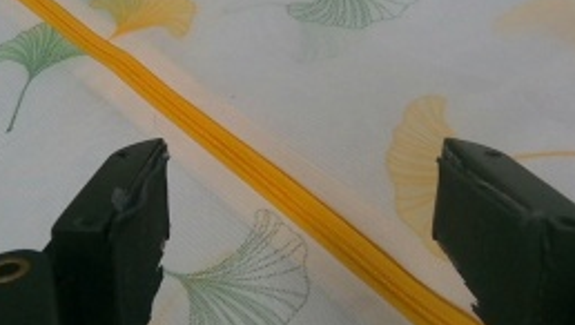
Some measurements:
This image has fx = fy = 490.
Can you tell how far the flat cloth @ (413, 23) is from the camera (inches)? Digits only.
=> 7.3
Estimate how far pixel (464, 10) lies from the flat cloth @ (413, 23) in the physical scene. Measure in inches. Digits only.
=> 0.8
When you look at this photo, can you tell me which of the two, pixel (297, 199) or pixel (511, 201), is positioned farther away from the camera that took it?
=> pixel (297, 199)
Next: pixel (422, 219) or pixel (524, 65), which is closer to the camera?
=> pixel (422, 219)
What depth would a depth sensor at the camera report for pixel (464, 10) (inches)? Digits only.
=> 7.4
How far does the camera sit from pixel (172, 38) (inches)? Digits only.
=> 7.6
